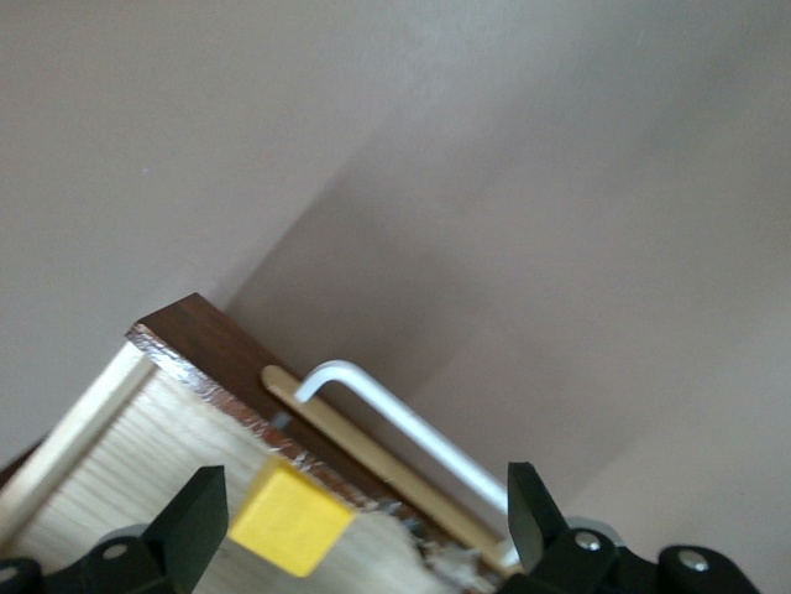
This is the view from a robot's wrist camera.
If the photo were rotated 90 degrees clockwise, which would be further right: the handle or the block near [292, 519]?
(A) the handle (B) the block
(A) the handle
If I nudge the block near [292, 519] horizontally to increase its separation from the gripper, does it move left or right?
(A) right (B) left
(B) left
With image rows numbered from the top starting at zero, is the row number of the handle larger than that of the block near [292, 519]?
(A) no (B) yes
(A) no
